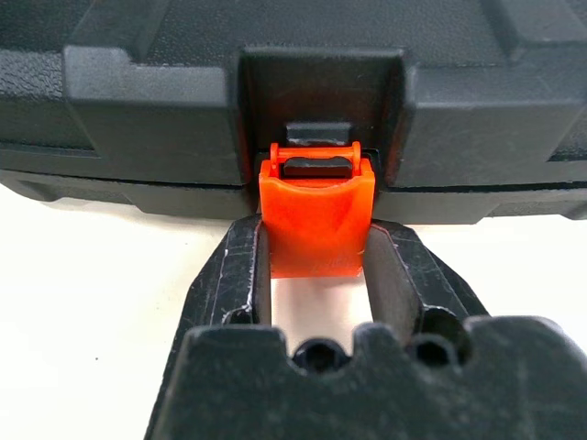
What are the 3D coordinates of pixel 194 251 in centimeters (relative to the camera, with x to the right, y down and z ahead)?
(-3.0, 1.1, 11.7)

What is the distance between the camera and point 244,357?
2.06 inches

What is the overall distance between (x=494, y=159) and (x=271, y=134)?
0.175 feet

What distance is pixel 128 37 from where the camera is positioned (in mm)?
79

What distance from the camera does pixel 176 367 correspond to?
5.4 centimetres

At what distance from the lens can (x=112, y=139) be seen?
86 mm

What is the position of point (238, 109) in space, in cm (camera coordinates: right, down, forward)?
(-1.1, -2.3, 7.7)

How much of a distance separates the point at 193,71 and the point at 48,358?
9.2 cm

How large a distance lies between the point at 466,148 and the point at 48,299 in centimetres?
12.6

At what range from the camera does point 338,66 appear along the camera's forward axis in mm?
77

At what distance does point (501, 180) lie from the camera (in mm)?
91

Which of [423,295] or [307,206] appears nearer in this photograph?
[423,295]

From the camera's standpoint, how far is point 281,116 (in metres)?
0.087

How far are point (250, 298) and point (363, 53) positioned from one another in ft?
0.180

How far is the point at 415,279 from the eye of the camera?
0.069 m

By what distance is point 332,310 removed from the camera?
0.110 metres

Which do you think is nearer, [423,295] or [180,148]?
[423,295]

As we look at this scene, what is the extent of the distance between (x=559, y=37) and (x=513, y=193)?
0.038 metres

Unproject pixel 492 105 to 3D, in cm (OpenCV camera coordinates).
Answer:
(4.1, -2.3, 7.3)

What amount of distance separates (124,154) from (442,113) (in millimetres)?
74

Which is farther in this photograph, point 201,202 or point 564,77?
point 201,202
